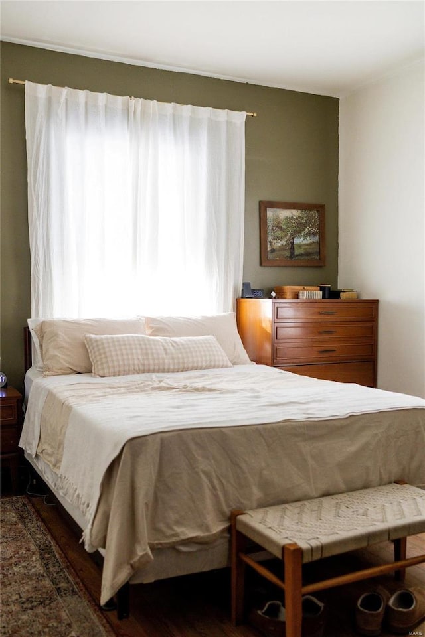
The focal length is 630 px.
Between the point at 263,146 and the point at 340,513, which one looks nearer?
the point at 340,513

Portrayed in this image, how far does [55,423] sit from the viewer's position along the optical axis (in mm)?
2887

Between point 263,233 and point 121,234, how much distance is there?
1.16 m

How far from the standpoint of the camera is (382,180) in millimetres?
4711

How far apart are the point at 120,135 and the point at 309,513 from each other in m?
2.99

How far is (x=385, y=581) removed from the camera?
8.02 ft

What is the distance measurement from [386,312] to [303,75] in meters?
1.86

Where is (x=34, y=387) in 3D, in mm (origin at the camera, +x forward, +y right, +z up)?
(3451, -975, -380)

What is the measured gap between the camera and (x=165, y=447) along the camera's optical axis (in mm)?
2076

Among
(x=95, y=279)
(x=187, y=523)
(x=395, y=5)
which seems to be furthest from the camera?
(x=95, y=279)

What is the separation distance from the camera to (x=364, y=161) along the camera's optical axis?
4895 millimetres

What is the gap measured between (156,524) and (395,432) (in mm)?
1076

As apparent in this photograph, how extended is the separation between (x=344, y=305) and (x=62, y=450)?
2.57 metres

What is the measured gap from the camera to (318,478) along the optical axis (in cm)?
234

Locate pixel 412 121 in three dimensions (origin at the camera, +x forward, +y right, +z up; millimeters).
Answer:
(4402, 1392, 1378)

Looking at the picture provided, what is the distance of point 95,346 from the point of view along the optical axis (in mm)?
3613

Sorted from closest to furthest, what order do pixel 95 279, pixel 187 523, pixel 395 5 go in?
pixel 187 523 → pixel 395 5 → pixel 95 279

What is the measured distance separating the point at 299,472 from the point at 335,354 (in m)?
2.34

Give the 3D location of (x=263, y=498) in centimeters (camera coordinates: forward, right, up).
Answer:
(223, 18, -64)

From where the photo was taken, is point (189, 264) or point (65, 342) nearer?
point (65, 342)

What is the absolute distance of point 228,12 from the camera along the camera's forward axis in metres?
3.59

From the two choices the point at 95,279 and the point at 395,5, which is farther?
the point at 95,279

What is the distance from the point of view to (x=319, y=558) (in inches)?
73.5
